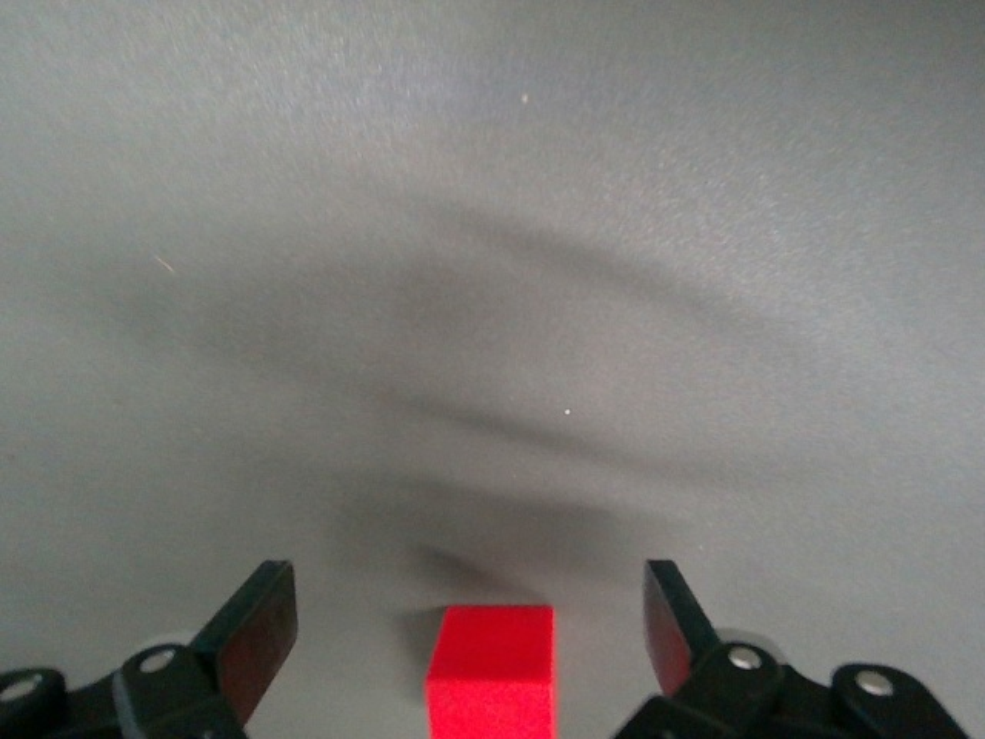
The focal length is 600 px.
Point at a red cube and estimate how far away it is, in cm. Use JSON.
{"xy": [490, 676], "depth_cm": 16.2}
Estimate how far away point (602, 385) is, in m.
0.175
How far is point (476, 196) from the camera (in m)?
0.167
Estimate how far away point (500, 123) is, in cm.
16.3
